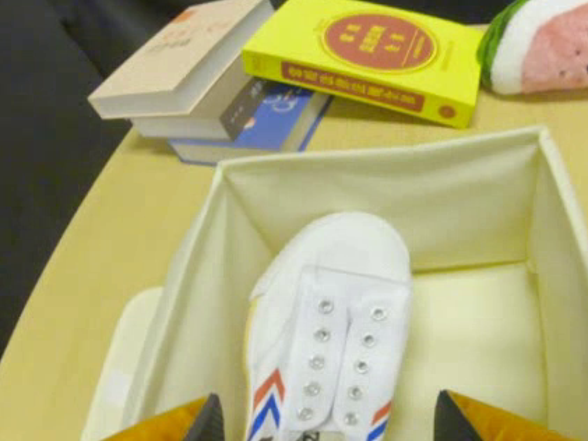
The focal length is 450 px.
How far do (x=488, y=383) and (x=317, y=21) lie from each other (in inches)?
18.87

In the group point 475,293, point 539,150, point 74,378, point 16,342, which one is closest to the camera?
point 539,150

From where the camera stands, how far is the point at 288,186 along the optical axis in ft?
0.857

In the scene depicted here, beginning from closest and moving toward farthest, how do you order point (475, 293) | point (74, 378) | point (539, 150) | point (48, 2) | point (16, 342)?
1. point (539, 150)
2. point (475, 293)
3. point (74, 378)
4. point (16, 342)
5. point (48, 2)

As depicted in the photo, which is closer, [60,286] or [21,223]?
[60,286]

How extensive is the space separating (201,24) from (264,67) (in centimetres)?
18.1

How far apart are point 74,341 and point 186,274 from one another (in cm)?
31.2

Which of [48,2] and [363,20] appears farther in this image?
[48,2]

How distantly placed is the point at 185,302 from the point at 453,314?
0.189 m

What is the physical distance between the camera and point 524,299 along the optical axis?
28.5cm

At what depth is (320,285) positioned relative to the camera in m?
0.217

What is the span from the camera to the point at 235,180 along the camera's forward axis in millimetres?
266

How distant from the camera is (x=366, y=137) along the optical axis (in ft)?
1.583

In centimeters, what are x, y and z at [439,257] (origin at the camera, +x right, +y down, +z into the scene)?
(9.9, 3.0, 29.7)

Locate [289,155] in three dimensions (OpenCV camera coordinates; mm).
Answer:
(-3, -40, 244)

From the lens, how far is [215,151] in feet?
1.699

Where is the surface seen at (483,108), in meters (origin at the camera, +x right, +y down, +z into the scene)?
(0.210, -0.144, 0.457)

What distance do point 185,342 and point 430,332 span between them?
0.174 m

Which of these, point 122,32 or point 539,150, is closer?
point 539,150

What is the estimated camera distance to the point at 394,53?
0.460m

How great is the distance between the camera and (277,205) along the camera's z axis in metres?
0.276

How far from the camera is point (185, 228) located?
0.491 meters

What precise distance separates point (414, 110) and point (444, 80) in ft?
0.168
